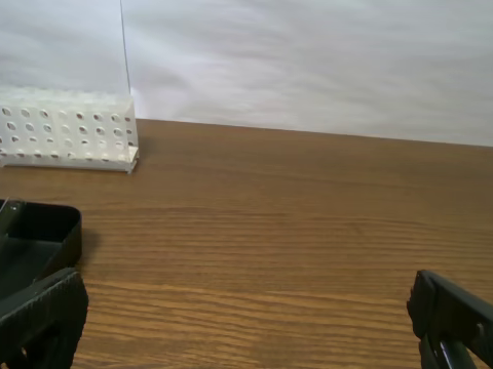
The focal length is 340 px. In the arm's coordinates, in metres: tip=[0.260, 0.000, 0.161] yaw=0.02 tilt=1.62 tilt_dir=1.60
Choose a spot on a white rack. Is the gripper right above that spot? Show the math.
White rack: at (53, 128)
Where the gripper would land: below the image
Gap right in the image ≈ -0.265 m
Gap up in the image ≈ 0.321 m
Image right, in the arm's axes = (cos(yaw), sin(yaw)) = (cos(0.02), sin(0.02)) = (1.000, 0.020)
Image up, in the arm's axes = (-sin(yaw), cos(yaw)) = (-0.020, 1.000)
Move = gap right · image right + gap up · image up = -0.265 · (1.000, 0.020) + 0.321 · (-0.020, 1.000) = (-0.271, 0.316) m
Target = tip + move = (0.260, 0.000) + (-0.271, 0.316) = (-0.011, 0.316) m
Length of the move = √((-0.271)² + 0.316²) = 0.416 m
Lined up (within 0.02 m)? 0.416 ≥ 0.02, so no
